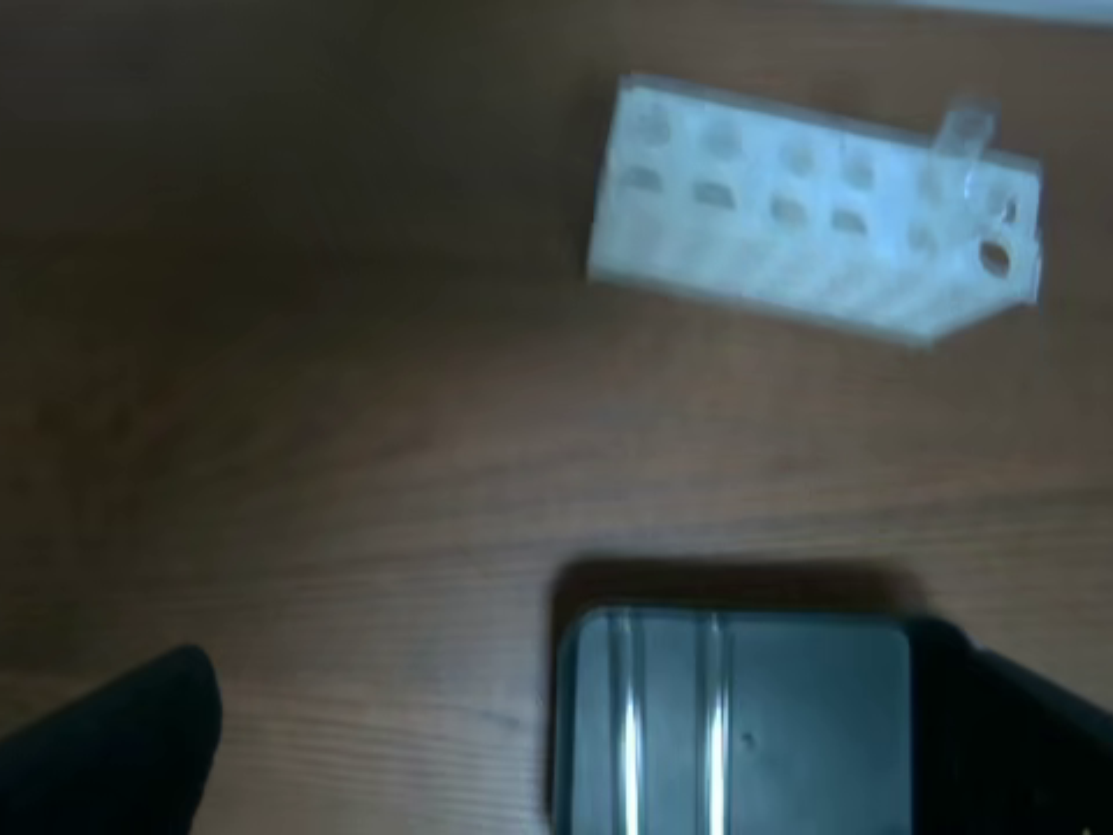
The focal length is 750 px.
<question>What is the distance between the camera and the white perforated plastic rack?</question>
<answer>301 millimetres</answer>
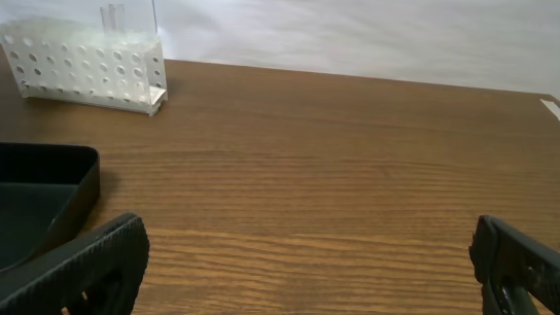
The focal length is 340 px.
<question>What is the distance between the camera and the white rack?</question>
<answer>412 millimetres</answer>
